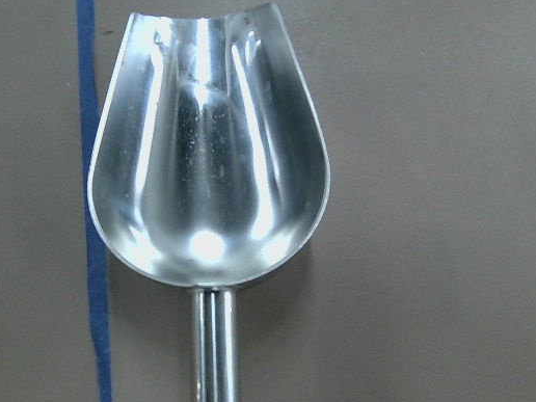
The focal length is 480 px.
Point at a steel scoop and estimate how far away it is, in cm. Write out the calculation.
Position in the image: (209, 171)
Edges: (107, 246), (302, 246)
Size in the image = 302 - 107 = 195 px
Real size: about 7.9 cm
Depth = focal length * real size / size in the image = 480 * 7.9 / 195 = 19.4 cm
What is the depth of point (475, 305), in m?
0.220
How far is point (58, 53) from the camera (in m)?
0.254
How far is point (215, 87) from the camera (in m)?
0.224
